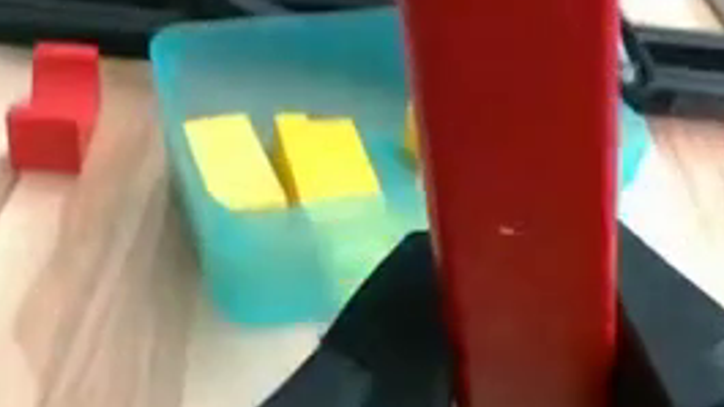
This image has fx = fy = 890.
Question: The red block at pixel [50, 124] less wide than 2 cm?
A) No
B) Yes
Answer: A

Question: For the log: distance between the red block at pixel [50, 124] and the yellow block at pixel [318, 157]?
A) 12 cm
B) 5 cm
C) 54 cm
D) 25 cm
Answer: A

